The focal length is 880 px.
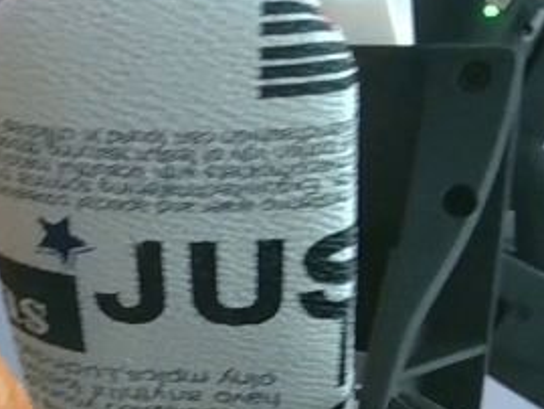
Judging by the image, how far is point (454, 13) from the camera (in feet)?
1.007

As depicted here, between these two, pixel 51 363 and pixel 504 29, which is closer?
pixel 51 363

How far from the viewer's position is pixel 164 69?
0.407 feet

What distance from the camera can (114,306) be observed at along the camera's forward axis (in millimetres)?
140

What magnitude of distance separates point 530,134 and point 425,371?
5.19 inches

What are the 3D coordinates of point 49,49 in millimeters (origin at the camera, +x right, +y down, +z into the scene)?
(-32, -22, 124)

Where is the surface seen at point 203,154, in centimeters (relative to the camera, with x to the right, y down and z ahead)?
(-1.0, -0.7, 12.8)

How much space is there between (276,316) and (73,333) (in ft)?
0.113

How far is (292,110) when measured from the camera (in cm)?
12.7

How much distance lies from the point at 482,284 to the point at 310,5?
0.123 m

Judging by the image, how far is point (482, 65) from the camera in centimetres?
22.8

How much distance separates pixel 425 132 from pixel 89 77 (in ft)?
0.376

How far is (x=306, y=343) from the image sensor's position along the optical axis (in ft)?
0.469

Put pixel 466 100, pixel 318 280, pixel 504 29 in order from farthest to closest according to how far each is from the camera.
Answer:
pixel 504 29, pixel 466 100, pixel 318 280

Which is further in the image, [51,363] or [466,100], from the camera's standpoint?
[466,100]

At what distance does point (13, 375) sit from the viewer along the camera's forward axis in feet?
2.122

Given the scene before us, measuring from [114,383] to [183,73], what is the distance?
5.6 cm

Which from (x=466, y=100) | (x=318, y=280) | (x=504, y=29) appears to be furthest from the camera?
(x=504, y=29)

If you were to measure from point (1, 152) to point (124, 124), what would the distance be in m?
0.022

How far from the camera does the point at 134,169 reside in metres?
0.128

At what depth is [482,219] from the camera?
0.228 m

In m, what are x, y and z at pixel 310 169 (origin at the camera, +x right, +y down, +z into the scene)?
(0.005, -0.005, 0.131)

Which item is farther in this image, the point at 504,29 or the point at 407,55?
the point at 504,29
